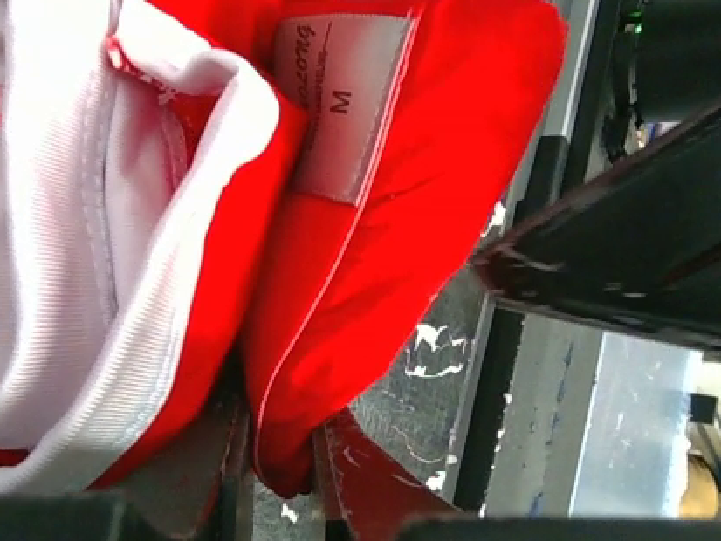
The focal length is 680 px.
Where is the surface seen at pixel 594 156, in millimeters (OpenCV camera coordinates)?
(112, -55, 344)

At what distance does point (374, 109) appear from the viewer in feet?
0.35

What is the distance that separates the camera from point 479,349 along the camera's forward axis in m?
0.28

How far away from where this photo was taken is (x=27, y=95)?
8.2 cm

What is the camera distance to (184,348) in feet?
0.31

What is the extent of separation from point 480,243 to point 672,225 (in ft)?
0.44

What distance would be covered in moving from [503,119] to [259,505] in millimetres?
108

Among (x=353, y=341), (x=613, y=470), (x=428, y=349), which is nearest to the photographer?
(x=353, y=341)

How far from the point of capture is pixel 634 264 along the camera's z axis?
0.433ft

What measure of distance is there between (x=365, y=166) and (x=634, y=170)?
5.3 centimetres

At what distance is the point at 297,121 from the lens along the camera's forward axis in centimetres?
11.0

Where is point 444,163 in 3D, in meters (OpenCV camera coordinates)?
(0.013, -0.017, 0.109)

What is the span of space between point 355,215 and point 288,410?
0.03 metres

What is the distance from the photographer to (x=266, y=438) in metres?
0.11

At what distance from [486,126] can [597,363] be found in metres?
0.32

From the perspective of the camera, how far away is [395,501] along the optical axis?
0.08 metres

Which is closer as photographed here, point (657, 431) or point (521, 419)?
point (521, 419)

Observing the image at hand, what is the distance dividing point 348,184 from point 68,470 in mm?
59

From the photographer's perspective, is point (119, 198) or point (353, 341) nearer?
point (119, 198)

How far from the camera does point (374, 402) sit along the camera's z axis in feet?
0.67

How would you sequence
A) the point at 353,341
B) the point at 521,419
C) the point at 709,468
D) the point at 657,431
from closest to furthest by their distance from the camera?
1. the point at 353,341
2. the point at 521,419
3. the point at 657,431
4. the point at 709,468

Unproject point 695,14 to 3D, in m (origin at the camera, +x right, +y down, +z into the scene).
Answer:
(0.155, -0.119, 0.338)

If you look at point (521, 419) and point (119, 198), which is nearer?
point (119, 198)
